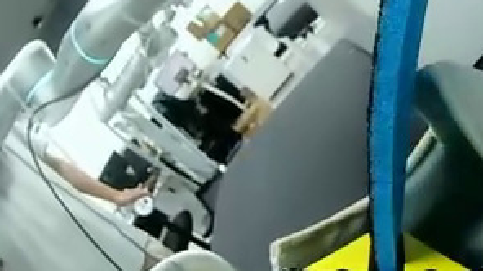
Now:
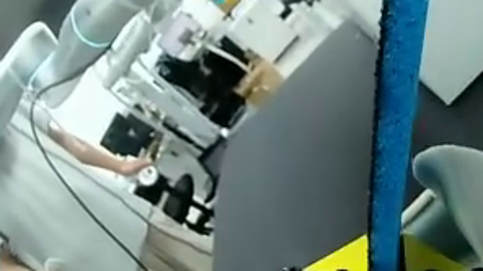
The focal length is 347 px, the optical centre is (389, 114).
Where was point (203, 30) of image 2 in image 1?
[198, 69]
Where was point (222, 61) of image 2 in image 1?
[218, 99]
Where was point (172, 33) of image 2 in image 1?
[168, 72]
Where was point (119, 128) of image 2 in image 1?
[117, 166]
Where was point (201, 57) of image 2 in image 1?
[197, 96]
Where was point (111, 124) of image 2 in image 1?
[108, 163]
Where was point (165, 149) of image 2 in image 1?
[163, 185]
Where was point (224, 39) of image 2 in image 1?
[219, 78]
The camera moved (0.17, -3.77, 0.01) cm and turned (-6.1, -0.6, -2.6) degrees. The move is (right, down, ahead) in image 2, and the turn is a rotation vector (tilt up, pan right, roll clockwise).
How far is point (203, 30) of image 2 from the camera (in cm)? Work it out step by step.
In image 1: (198, 69)
Lens distortion: too large to triangulate
Estimated depth ≈ 384.3 cm
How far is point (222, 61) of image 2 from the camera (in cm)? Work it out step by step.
In image 1: (218, 99)
Lens distortion: too large to triangulate
Estimated depth ≈ 394.6 cm
